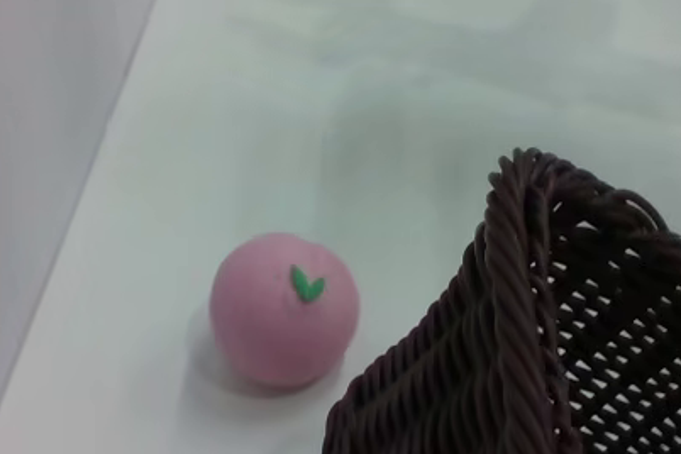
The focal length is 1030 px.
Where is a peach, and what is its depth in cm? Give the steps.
Location: (282, 309)
Edge pixels: (264, 388), (301, 240)
Size in pixels = √((301 − 264)² + (388 − 240)²) = 153 px
True size ≈ 6.5 cm
Depth = focal length × true size ÷ size in pixels = 1030 × 6.5 ÷ 153 = 43.8 cm
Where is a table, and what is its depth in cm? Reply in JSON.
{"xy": [380, 58], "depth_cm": 62.7}
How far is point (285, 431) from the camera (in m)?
0.43
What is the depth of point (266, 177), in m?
0.55
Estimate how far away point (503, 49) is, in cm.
63.0
